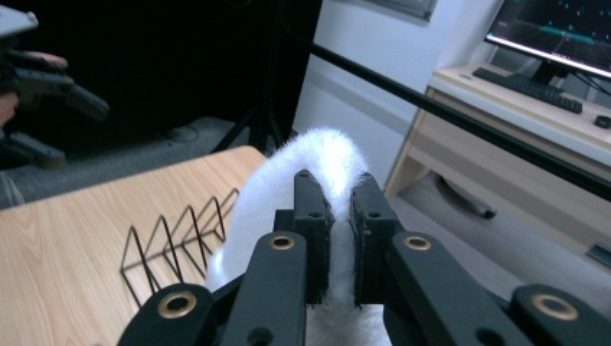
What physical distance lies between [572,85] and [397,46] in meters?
0.929

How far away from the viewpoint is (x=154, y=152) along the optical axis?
1.692 meters

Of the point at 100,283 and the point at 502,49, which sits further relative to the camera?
the point at 502,49

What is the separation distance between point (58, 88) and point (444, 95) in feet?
4.320

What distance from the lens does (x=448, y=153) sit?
4.605 ft

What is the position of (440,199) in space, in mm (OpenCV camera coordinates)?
(802, 161, 1855)

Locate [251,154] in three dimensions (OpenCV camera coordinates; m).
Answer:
(-0.134, -0.044, 0.785)

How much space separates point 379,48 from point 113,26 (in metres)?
1.122

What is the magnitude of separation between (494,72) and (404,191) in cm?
76.4

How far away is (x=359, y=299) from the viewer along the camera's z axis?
84 mm

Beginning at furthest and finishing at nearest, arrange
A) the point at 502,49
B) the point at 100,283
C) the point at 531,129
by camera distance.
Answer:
the point at 502,49 > the point at 531,129 > the point at 100,283

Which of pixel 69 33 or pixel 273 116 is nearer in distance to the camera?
pixel 69 33

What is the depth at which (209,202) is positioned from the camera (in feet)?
2.020

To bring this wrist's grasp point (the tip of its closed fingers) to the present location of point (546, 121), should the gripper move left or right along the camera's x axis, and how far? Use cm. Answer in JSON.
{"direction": "right", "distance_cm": 83.5}

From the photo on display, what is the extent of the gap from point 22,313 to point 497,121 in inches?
55.48

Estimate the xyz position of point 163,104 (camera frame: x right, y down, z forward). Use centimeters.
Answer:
(-72.5, -34.9, 160.1)

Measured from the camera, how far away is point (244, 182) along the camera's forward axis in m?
0.692

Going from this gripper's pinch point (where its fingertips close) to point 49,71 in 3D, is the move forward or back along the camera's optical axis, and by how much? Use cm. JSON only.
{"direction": "forward", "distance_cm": 21.4}

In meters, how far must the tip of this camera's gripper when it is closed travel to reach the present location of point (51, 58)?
0.374

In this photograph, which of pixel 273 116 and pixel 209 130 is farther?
pixel 209 130

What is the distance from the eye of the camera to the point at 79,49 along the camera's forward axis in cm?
120.9

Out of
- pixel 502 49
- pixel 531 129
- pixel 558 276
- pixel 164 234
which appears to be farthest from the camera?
pixel 502 49

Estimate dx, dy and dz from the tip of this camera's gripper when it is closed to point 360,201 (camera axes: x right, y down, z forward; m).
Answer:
(0.007, 0.001, -0.024)

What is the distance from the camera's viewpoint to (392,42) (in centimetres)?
137.0

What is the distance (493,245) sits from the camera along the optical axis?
1605mm

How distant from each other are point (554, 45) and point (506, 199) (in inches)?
26.54

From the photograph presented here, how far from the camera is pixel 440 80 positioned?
1.286m
